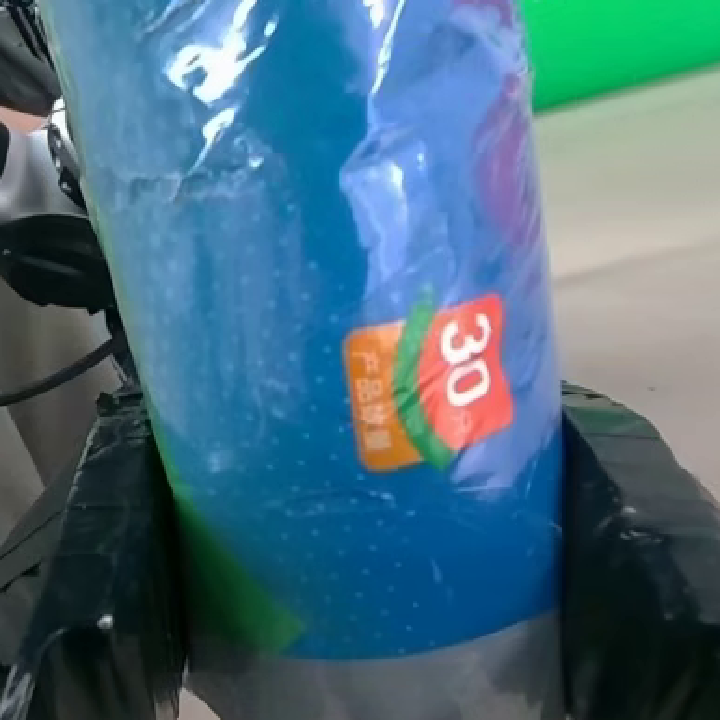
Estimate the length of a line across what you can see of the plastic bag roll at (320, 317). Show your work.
Real span ≈ 3.7 cm
Endpoints: (133, 347), (547, 281)
Apparent span = √((547 − 133)² + (347 − 281)²) = 419 px
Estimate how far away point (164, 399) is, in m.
0.065
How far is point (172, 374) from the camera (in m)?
0.063
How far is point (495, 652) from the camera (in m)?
0.067
